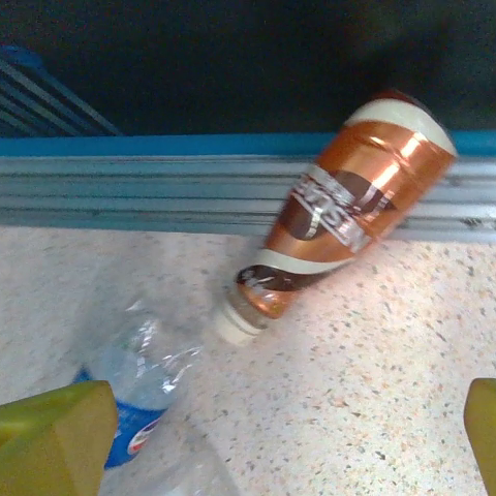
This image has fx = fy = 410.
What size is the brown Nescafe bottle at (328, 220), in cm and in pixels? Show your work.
Actual span: about 16.3 cm
Opposite edges: (223, 336), (427, 112)
Span in pixels = sqrt((427 - 223)^2 + (336 - 112)^2) = 303 px
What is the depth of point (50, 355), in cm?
28.6
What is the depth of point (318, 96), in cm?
23.0
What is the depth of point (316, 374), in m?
0.248
